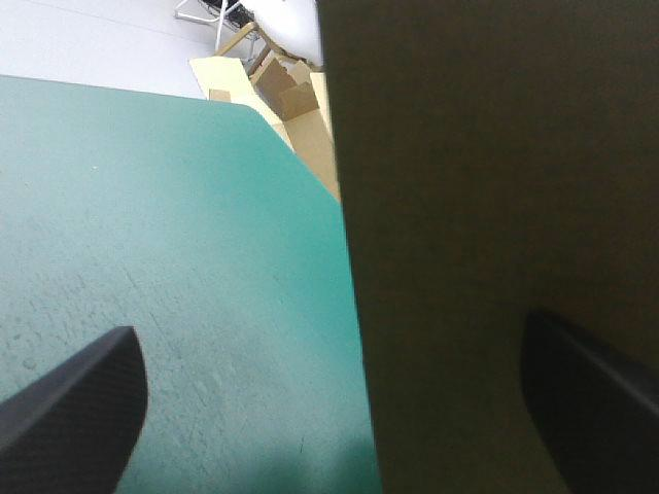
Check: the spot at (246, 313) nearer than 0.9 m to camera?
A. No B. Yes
B
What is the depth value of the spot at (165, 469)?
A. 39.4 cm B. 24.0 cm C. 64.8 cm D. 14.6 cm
A
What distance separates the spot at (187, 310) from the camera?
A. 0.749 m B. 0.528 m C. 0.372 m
B
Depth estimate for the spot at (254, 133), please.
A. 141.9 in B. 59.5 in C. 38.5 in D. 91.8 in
C
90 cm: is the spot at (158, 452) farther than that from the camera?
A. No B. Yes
A
